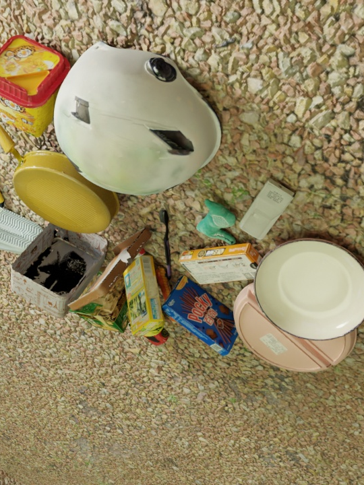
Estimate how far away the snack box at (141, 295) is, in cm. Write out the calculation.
Edge pixels: (137, 255), (148, 336)
Actual size ≈ 16.2 cm
Size in the image = sqrt((148 - 137)^2 + (336 - 255)^2) = 82 px
Focal length ≈ 620 px
Distance from the camera = focal length * actual size / size in the image = 620 * 16.2 / 82 = 122.5 cm
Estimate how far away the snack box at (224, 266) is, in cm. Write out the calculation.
Edge pixels: (183, 267), (261, 257)
Actual size ≈ 14.1 cm
Size in the image = sqrt((261 - 183)^2 + (267 - 257)^2) = 79 px
Distance from the camera = focal length * actual size / size in the image = 620 * 14.1 / 79 = 110.7 cm
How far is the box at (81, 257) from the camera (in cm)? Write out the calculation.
Edge pixels: (48, 313), (147, 228)
Actual size ≈ 25.3 cm
Size in the image = sqrt((147 - 48)^2 + (313 - 228)^2) = 130 px
Distance from the camera = focal length * actual size / size in the image = 620 * 25.3 / 130 = 120.7 cm
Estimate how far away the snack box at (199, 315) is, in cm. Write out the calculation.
Edge pixels: (171, 292), (236, 339)
Actual size ≈ 15.7 cm
Size in the image = sqrt((236 - 171)^2 + (339 - 292)^2) = 80 px
Distance from the camera = focal length * actual size / size in the image = 620 * 15.7 / 80 = 121.7 cm
